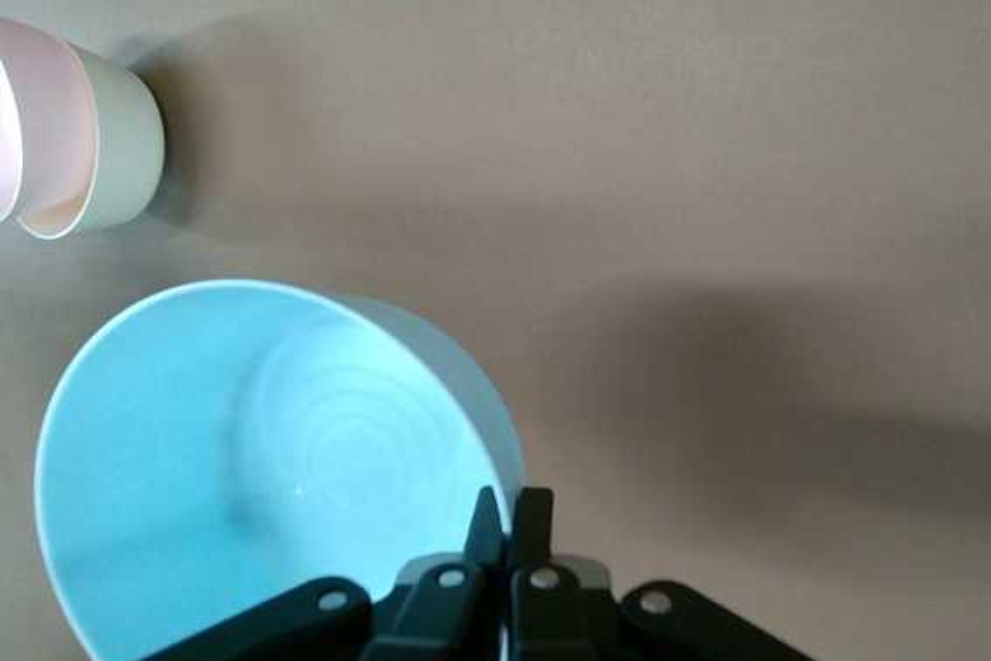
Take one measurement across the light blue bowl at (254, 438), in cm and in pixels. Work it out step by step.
Actual size: about 11.2 cm
Edge pixels: (35, 510), (489, 383)
Size in the image = sqrt((489 - 35)^2 + (510 - 383)^2) = 471 px
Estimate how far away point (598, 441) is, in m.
0.324
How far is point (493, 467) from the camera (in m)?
0.140
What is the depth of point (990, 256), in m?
0.233
